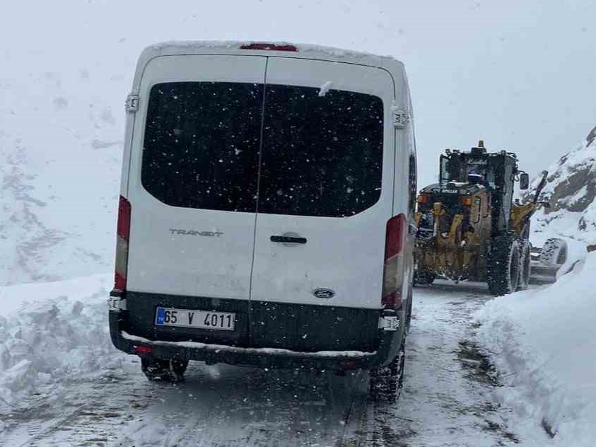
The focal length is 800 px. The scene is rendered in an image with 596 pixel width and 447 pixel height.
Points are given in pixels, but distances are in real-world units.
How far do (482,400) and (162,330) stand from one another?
2864mm

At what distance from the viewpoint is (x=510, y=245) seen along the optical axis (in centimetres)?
1558

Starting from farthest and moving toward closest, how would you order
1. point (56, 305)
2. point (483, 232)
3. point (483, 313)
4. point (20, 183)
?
1. point (20, 183)
2. point (483, 232)
3. point (483, 313)
4. point (56, 305)

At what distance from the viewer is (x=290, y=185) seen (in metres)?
5.45

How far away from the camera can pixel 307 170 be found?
5.46 meters

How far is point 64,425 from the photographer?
5331 millimetres

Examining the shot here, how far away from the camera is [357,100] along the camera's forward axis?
5.52m

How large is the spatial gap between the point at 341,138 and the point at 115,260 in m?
1.75

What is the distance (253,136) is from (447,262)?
1060cm

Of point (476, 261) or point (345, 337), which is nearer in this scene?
point (345, 337)

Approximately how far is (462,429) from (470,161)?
1169 centimetres

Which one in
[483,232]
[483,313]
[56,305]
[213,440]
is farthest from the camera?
[483,232]

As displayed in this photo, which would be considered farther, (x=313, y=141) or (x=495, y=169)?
(x=495, y=169)

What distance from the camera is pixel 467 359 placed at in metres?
8.49

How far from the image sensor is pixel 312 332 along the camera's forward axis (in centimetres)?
543

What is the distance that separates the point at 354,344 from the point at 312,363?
31 centimetres

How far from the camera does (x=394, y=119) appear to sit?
5.54 metres

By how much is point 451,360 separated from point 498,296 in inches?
276

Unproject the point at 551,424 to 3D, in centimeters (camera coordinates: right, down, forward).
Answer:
(186, 148, 572)

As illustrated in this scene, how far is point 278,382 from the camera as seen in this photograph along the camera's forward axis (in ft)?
22.7

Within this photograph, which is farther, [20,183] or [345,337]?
[20,183]

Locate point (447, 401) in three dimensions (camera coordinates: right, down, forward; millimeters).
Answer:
(1258, 1498, 6635)

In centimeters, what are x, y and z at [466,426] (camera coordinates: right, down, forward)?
(127, 152, 587)
